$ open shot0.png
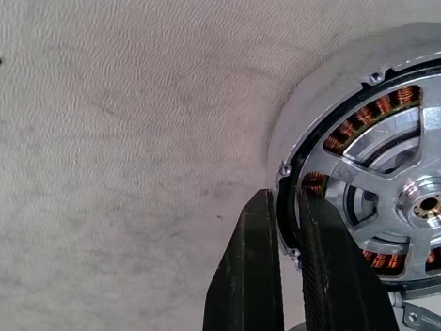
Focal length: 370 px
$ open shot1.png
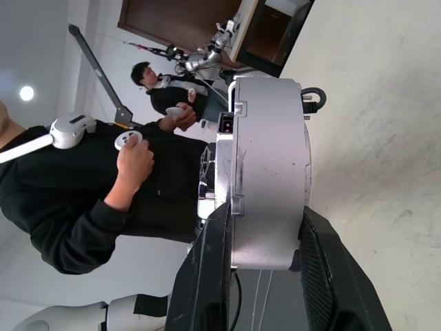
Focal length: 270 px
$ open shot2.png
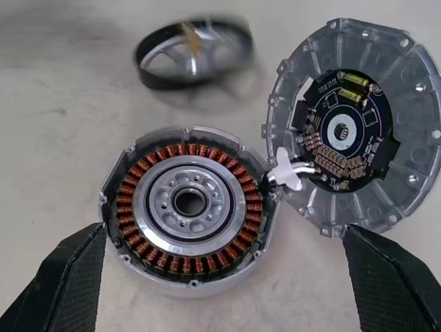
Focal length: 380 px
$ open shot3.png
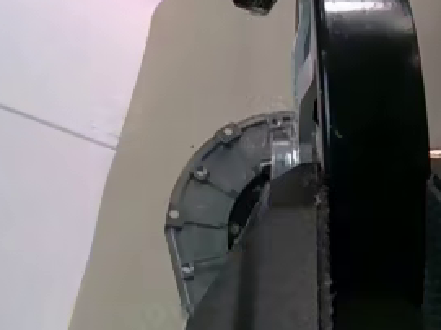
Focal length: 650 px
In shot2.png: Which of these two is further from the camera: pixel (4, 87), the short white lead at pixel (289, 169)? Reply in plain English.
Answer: Looks like pixel (4, 87).
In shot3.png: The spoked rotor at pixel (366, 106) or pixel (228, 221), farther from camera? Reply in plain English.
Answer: Pixel (228, 221) is the more distant one.
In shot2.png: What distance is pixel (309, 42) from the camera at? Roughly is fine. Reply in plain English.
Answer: 17 centimeters or so.
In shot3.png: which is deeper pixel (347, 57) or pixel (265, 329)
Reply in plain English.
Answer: Pixel (347, 57) is more distant.
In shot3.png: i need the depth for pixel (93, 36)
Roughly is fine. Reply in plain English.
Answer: Close to 78 centimeters.
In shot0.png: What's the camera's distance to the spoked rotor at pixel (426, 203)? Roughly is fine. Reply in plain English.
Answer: I'd say 10 centimeters.
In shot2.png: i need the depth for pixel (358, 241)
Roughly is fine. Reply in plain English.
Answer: Pixel (358, 241) sits about 10 centimeters away.
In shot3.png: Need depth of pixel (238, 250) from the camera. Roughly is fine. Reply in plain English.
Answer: Pixel (238, 250) sits about 8 centimeters away.
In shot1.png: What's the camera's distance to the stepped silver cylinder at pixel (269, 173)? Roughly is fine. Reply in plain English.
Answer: The depth is 9 centimeters.
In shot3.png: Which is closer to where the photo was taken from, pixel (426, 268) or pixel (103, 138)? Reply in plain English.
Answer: I'd say pixel (426, 268).
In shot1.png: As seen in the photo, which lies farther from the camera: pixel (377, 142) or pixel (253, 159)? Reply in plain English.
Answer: Probably pixel (377, 142).
